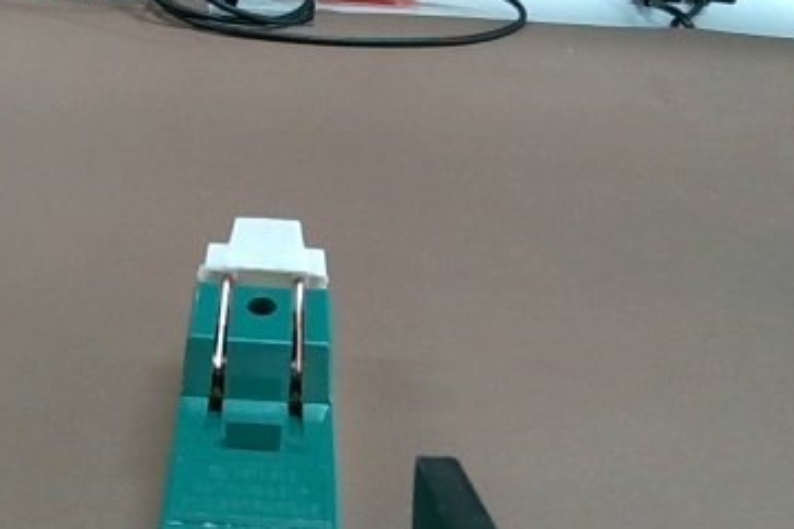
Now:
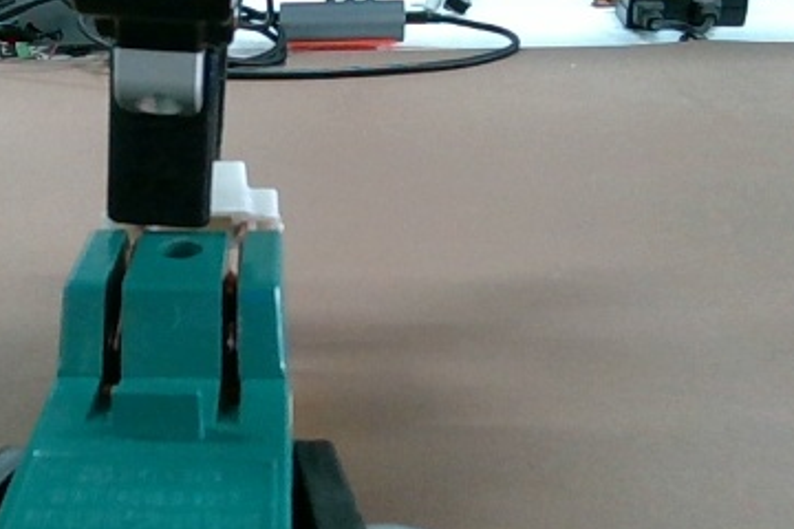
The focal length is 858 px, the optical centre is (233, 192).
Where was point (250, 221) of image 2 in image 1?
[306, 277]
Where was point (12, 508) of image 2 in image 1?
[171, 494]
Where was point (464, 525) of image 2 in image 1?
hidden
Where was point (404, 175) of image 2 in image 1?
[413, 172]
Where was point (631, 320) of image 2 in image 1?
[575, 337]
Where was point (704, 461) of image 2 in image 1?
[604, 460]
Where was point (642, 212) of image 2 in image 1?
[602, 230]
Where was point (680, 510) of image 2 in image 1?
[581, 495]
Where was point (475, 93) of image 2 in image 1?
[480, 78]
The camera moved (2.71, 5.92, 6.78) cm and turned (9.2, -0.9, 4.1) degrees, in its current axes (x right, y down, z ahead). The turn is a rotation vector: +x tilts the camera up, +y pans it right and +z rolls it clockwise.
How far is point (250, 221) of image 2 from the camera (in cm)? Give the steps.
Same point in image 1: (306, 277)
Lens distortion: small
Corrected for the turn = (306, 277) rotated by (-9.2, 0.9, -4.1) degrees = (333, 414)
Disparity in y = 414 − 221 = 193 px
Pixels from centre = 414 − 192 = 222 px
Depth = (focal length × move down − pixels from centre × move ahead) ÷ disparity = (858 × 5.92 − 222 × 6.78) ÷ 193 = (5079.36 − 1505.16) ÷ 193 = 3574.2 ÷ 193 = 18.5 cm
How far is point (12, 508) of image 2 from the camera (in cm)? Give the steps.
Same point in image 1: (171, 494)
Lens distortion: small
Corrected for the turn = (171, 494) rotated by (-9.2, 0.9, -4.1) degrees = (209, 663)
Disparity in x = 209 − 12 = 197 px
Pixels from centre = 209 − 233 = -24 px
Depth = (focal length × move right − pixels from centre × move ahead) ÷ disparity = (858 × 2.71 − (-24) × 6.78) ÷ 197 = (2325.18 − (-162.72)) ÷ 197 = 2487.9 ÷ 197 = 12.6 cm
